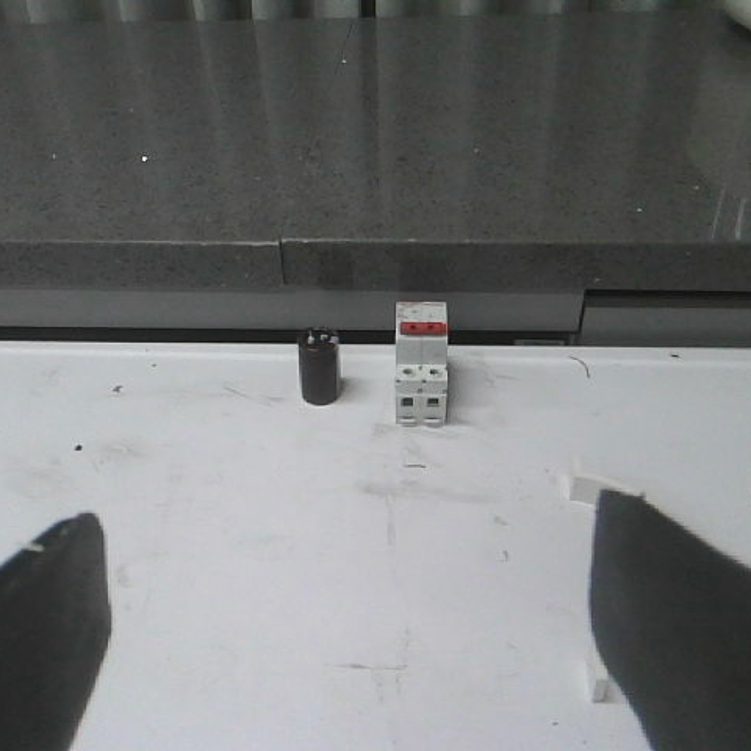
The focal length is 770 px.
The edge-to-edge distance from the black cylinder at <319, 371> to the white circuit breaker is 43 mm.
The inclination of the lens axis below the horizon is 39 deg.
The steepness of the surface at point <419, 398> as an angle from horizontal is 90 deg.
